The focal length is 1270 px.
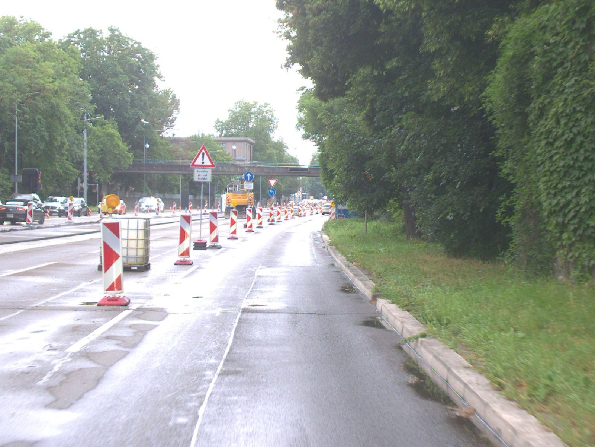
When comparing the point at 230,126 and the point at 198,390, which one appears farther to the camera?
the point at 230,126

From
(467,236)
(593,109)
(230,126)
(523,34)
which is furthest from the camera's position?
(230,126)

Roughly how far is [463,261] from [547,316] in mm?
13068

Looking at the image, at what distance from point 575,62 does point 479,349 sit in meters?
7.92

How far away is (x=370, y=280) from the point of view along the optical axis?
22972 millimetres

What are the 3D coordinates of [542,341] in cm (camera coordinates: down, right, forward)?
(106, 223, 1160)

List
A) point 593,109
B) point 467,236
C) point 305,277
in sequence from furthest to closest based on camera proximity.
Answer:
1. point 467,236
2. point 305,277
3. point 593,109

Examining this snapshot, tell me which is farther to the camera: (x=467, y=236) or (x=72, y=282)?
(x=467, y=236)

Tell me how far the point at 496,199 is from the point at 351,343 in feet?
42.9

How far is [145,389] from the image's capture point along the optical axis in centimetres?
1032

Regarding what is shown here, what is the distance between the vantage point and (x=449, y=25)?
22.6 metres

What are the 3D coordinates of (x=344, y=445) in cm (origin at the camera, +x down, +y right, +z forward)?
(136, 29, 790)

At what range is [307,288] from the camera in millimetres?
21652

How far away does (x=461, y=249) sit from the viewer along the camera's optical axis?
92.3 feet

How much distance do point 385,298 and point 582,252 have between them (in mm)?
3111

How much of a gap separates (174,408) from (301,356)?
335 cm

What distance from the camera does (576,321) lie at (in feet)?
43.7

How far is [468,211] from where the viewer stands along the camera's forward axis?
90.3 feet

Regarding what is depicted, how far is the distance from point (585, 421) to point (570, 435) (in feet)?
1.42

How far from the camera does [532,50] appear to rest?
19.7 meters

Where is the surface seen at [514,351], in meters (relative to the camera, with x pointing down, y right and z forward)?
(1.04, 1.79, 10.49)

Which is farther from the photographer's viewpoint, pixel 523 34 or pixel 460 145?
pixel 460 145

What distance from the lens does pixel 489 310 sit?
14.0 meters
